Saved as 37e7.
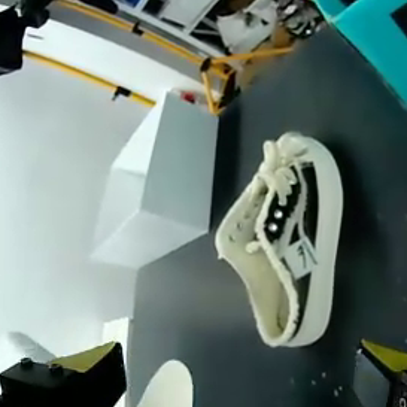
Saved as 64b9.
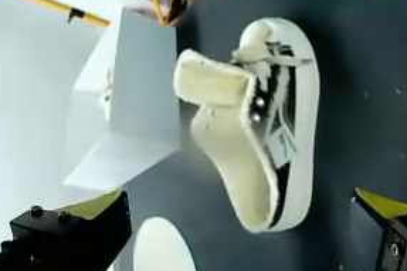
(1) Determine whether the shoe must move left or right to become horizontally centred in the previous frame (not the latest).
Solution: left
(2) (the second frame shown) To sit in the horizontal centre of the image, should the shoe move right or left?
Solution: left
